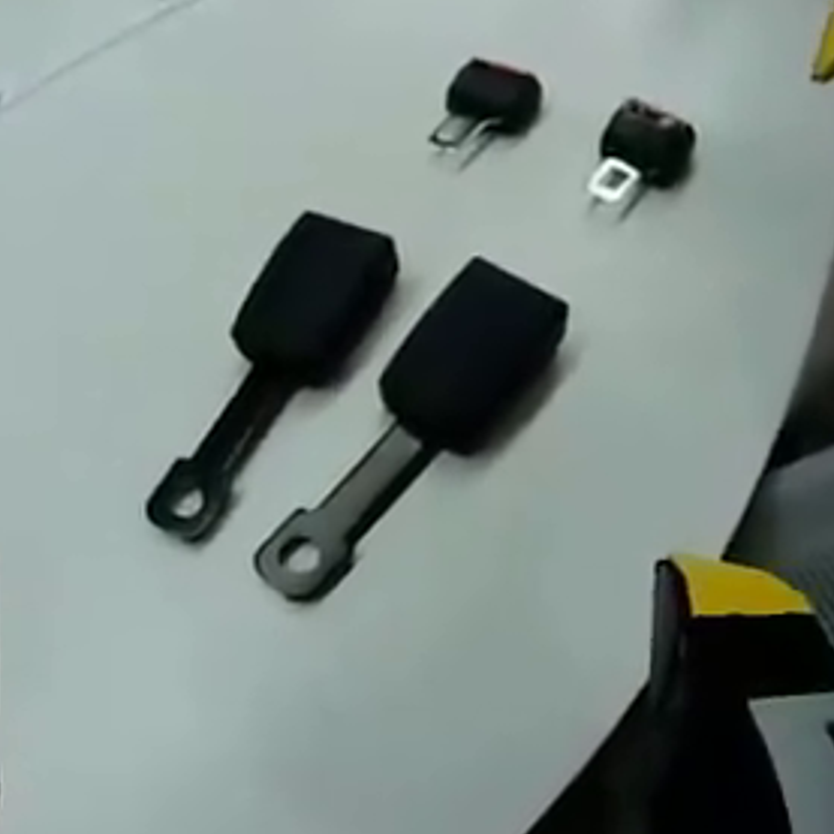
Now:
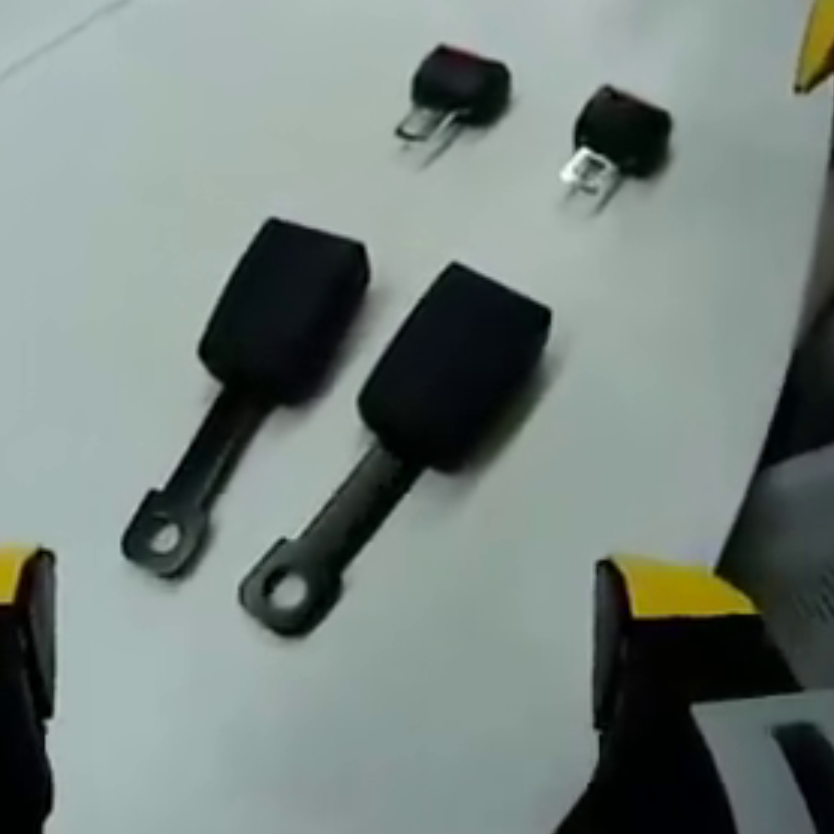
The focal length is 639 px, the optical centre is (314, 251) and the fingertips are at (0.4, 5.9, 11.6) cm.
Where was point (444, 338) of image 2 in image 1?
[464, 328]
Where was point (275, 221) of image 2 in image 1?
[310, 214]
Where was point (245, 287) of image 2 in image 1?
[278, 275]
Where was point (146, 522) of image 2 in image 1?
[171, 488]
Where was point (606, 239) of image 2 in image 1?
[630, 245]
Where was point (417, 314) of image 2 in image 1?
[438, 304]
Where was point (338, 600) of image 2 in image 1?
[351, 570]
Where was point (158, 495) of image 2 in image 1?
[184, 463]
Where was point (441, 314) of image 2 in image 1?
[462, 305]
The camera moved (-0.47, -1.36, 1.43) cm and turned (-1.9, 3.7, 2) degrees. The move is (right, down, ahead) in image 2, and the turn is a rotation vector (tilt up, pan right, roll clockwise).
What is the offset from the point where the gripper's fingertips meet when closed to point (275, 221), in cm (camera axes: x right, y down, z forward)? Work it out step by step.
In image 1: (310, 214)
Lens distortion: small
Without the rotation = (310, 214) rotated by (1.9, -3.7, -2) degrees = (267, 193)
Disparity in y = 193 - 221 = -28 px
Pixels from centre = 193 - 251 = -58 px
Depth = (focal length · move down - pixels from centre · move ahead) / disparity = (639 · (-1.36) - (-58) · 1.43) / (-28) = (-869.04 - (-82.94)) / (-28) = -786.1 / (-28) = 28.1 cm
Right of the camera = (x - centre x) · depth / focal length = (275 - 314) · 28.1 / 639 = -1.7 cm
Down from the camera = (y - centre y) · depth / focal length = (221 - 251) · 28.1 / 639 = -1.3 cm
Offset = (right, down, depth) - fingertips = (-1.7, -1.3, 28.1) - (0.4, 5.9, 11.6) = (-2.1, -7.2, 16.5) cm
Between the fingers? no
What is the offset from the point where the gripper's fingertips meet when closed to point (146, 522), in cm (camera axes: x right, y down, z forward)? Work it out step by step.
In image 1: (171, 488)
Lens distortion: too large to triangulate
Estimated depth ≈ 21.7 cm
Right of the camera ≈ -6.3 cm
Down from the camera ≈ 10.1 cm
Offset = (right, down, depth) - fingertips = (-6.3, 10.1, 21.7) - (0.4, 5.9, 11.6) = (-6.7, 4.2, 10.1) cm
Between the fingers? no
